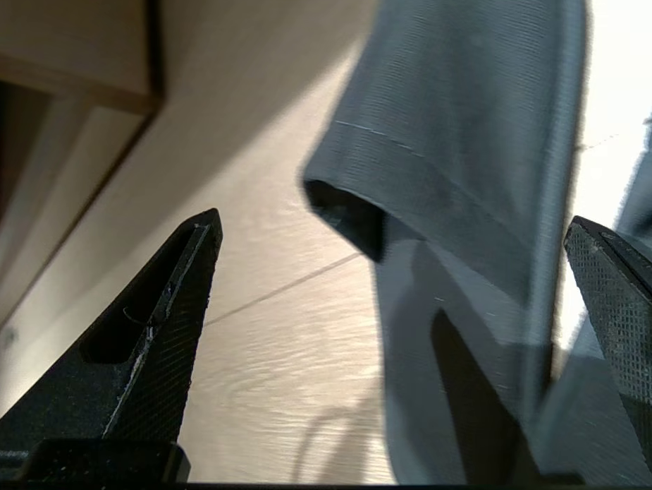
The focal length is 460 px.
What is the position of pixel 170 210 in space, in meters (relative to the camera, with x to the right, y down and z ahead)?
(-0.158, -0.036, 0.480)

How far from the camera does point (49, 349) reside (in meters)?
0.901

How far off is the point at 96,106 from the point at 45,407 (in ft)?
1.672

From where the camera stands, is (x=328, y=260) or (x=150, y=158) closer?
(x=328, y=260)

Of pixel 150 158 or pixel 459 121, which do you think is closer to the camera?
pixel 459 121

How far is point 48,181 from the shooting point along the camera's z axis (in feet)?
2.191

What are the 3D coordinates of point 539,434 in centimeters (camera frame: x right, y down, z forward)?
(7.9, 7.0, 16.2)

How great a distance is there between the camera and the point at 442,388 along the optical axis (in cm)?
20.2

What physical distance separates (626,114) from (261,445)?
0.290m

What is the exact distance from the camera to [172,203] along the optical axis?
478 mm

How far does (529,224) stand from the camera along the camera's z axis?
0.548ft

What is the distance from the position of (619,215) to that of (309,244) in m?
0.178

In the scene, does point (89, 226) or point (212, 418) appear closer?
point (212, 418)

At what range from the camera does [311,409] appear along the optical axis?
277 mm

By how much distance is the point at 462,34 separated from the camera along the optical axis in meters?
0.169

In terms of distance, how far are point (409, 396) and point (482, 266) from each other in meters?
0.081

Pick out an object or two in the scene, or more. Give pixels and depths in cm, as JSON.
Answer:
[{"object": "shoe shelf", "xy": [36, 79], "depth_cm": 43.2}]

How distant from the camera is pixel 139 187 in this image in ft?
1.874
